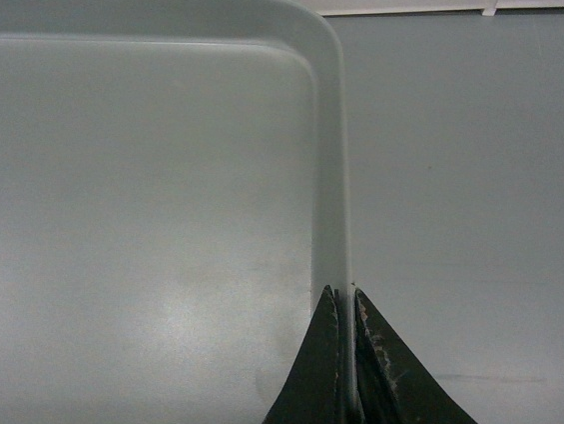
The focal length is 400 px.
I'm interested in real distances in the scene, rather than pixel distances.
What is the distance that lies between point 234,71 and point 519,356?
95.7 cm

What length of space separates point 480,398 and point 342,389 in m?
0.91

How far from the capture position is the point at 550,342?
2.802 feet

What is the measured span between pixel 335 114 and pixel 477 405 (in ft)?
2.95

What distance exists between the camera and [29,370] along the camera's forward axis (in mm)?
103

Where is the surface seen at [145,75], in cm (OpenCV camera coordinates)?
(-5.1, -5.1, 15.0)

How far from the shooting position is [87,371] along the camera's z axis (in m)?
0.10

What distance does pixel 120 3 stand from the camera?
0.15 m

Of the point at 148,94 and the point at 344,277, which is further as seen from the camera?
the point at 148,94

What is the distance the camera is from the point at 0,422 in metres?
0.10

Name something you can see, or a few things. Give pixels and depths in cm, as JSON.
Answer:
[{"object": "tray", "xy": [147, 192], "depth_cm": 12.7}]

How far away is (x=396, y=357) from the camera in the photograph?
2.87 inches

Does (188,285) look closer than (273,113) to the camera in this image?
Yes

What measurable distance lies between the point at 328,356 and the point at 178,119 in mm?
100

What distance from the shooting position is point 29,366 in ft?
0.34

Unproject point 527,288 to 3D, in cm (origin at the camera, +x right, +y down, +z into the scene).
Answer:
(58.1, 18.1, 91.5)

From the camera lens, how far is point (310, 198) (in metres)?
0.12

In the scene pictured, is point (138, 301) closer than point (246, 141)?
Yes
